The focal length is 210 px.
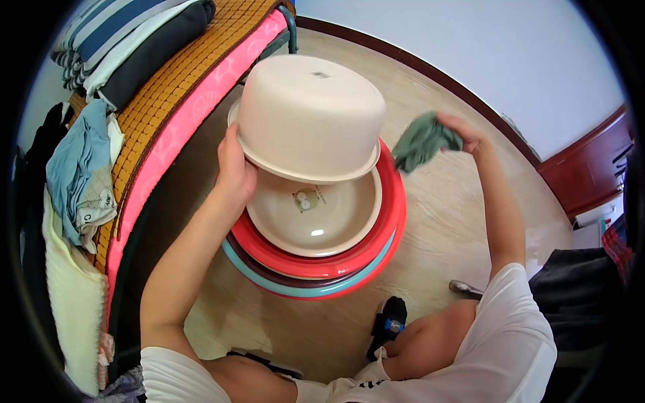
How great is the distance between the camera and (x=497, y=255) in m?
0.29

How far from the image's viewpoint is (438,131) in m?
0.38

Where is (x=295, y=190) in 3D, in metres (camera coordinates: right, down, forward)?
(-0.092, -0.031, 0.599)

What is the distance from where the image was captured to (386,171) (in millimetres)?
497

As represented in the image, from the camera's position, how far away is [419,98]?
3.263 feet

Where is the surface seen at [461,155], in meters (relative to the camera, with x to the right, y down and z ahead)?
(0.713, -0.237, 0.901)

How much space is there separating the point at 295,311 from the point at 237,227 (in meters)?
0.40

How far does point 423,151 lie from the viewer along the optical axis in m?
0.41

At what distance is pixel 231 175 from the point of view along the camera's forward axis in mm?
279

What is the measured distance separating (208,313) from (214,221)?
59.0cm

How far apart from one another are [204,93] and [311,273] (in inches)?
15.94

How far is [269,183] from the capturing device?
23.26 inches

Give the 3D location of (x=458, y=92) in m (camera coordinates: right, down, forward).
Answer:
(0.874, -0.717, 1.025)

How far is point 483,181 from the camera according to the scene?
35.3 cm

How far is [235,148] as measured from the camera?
0.29m
